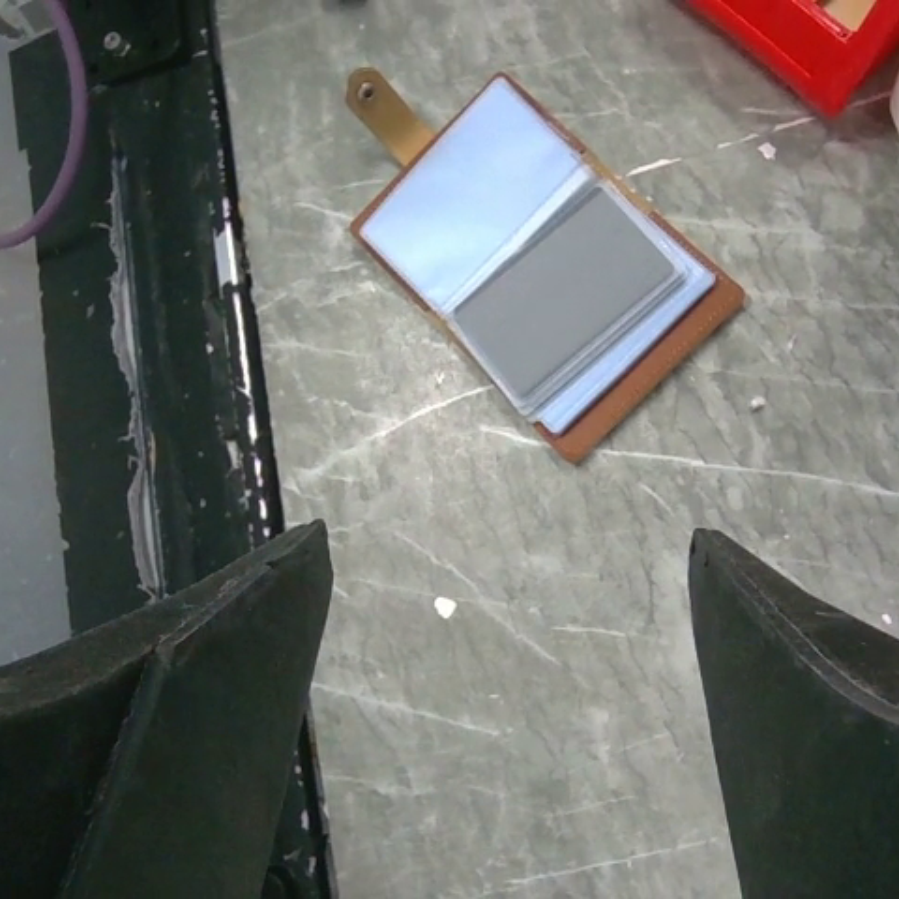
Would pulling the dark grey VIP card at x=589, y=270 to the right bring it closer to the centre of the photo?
no
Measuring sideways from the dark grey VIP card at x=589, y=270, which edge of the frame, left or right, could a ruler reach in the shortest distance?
right
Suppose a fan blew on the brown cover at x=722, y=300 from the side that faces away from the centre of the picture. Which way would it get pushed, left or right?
left
